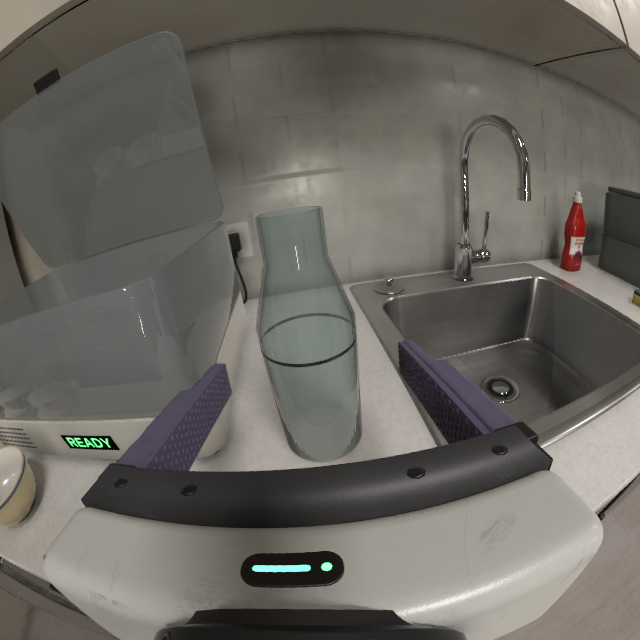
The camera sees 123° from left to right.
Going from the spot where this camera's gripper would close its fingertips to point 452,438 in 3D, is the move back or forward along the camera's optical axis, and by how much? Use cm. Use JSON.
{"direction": "back", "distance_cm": 9.1}

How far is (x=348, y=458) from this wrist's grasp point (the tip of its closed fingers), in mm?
125

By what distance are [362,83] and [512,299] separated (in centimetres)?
60.4

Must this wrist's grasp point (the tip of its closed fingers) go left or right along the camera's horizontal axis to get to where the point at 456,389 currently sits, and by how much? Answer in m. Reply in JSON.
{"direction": "right", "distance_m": 0.066}

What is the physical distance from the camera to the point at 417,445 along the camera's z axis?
271 millimetres

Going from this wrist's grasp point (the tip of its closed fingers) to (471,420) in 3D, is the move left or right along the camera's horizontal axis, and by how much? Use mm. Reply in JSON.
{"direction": "right", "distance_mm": 62}

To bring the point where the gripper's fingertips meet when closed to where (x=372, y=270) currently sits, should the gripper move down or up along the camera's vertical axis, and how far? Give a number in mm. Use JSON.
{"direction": "up", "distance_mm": 149}

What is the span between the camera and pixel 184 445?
0.12 metres

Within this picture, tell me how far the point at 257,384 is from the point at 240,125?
19.74 inches

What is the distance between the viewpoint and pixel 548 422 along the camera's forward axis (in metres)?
0.25

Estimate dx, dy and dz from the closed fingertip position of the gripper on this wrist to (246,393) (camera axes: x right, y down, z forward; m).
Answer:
(-0.092, 0.063, 0.173)

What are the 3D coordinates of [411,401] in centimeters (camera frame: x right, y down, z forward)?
(10.7, 9.5, 32.9)

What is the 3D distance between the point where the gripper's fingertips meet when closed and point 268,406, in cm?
17.3

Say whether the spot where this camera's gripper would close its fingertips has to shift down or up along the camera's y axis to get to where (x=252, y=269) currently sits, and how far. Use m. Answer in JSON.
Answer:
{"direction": "up", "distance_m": 0.146}

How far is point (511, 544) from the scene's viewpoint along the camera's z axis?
3.6 centimetres

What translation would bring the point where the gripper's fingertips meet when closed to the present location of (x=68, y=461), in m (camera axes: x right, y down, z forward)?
(-0.329, 0.154, 0.059)

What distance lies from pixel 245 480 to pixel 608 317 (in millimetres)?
704

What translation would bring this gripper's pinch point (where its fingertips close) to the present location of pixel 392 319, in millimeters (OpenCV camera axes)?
(154, -35, 395)

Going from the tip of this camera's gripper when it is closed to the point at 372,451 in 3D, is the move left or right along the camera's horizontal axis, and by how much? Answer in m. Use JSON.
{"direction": "right", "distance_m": 0.057}

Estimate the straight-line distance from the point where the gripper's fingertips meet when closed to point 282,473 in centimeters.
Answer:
13.5
